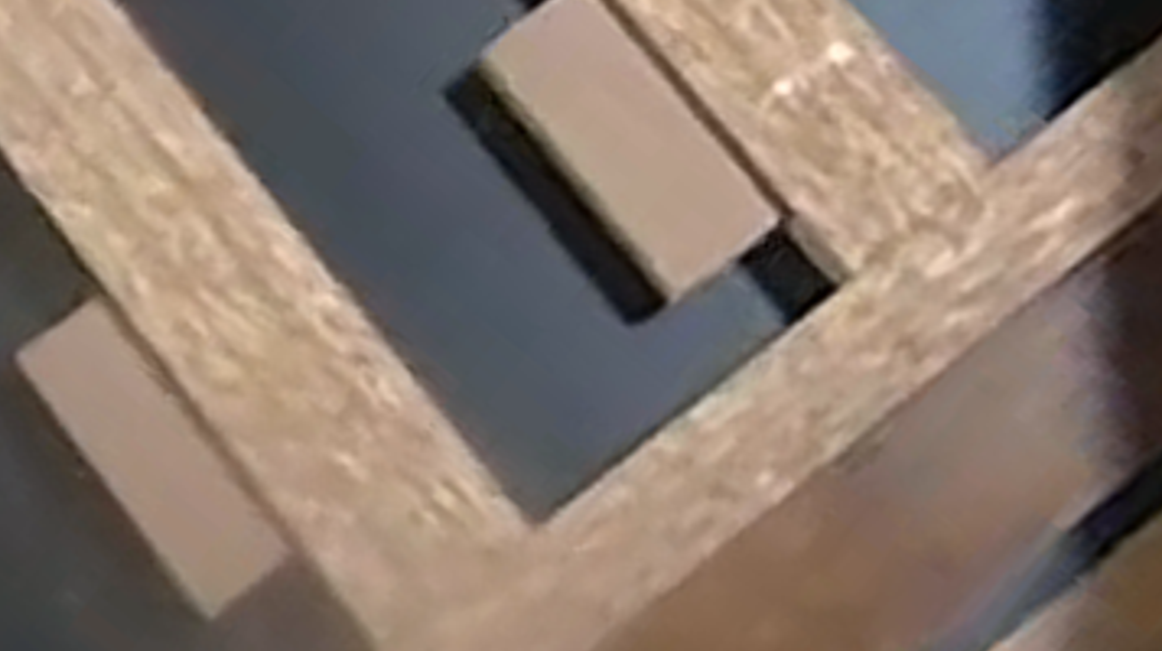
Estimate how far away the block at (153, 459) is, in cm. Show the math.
Endpoints: (54, 325), (253, 594)
Actual size ≈ 8.2 cm
Apparent size = sqrt((253 - 54)^2 + (594 - 325)^2) = 335 px
Focal length ≈ 2410 px
Distance from the camera = focal length * actual size / apparent size = 2410 * 8.2 / 335 = 59.0 cm
